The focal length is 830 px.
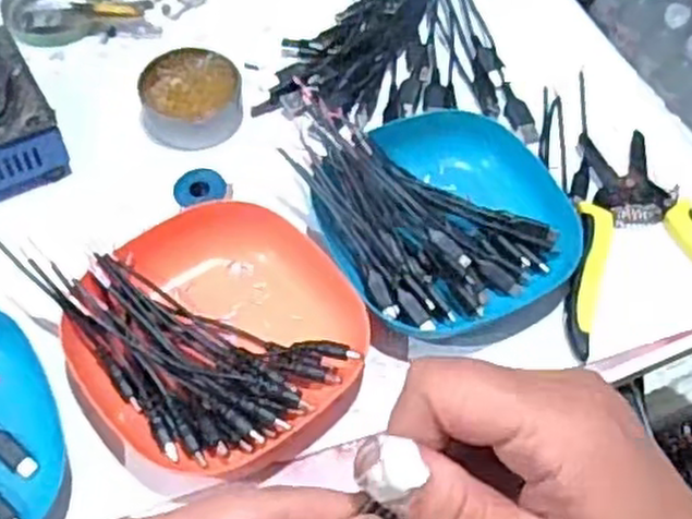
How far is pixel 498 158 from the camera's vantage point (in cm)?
50.6

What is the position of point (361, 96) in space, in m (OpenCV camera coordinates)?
(0.010, -0.106, 0.542)

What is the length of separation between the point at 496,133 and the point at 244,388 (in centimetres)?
22.3

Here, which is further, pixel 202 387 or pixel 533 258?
pixel 533 258

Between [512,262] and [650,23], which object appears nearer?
[512,262]

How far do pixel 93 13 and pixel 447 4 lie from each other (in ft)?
0.805

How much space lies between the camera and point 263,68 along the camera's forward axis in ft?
1.847

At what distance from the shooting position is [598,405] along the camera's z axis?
22.5 cm

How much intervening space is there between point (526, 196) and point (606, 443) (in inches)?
11.41

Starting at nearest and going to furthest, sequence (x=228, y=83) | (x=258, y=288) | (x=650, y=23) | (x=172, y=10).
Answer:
1. (x=258, y=288)
2. (x=228, y=83)
3. (x=172, y=10)
4. (x=650, y=23)

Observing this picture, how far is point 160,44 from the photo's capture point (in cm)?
58.2

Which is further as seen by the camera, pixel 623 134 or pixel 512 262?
pixel 623 134

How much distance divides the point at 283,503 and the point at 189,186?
281mm

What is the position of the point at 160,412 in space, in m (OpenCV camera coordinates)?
(-0.092, 0.076, 0.417)

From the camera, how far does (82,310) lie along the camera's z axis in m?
0.429

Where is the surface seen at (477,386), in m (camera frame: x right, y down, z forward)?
(0.036, 0.035, 0.227)

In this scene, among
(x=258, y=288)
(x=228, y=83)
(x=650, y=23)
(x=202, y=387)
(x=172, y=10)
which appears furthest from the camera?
(x=650, y=23)

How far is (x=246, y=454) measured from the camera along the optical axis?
1.334 ft

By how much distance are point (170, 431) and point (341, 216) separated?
150 mm

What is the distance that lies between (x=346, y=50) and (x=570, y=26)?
0.554 ft

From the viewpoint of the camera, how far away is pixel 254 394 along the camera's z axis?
0.419 meters

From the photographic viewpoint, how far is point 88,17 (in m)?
0.574

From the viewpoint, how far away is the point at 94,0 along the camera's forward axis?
58.6cm
